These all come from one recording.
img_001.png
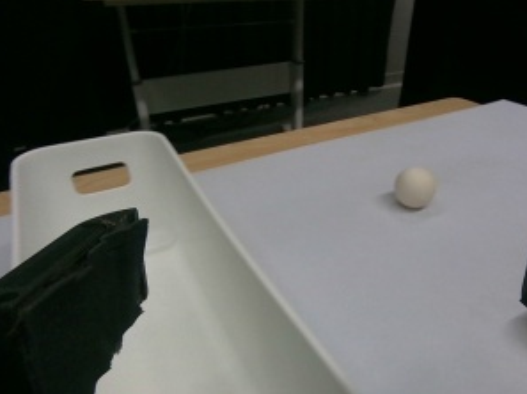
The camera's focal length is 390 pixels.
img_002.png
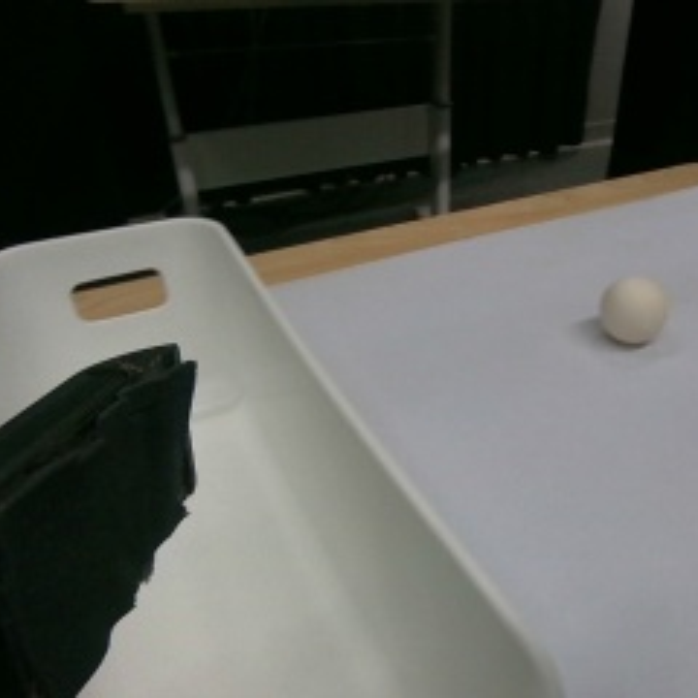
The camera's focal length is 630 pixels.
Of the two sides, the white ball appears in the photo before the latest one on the right.
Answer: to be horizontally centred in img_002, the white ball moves left.
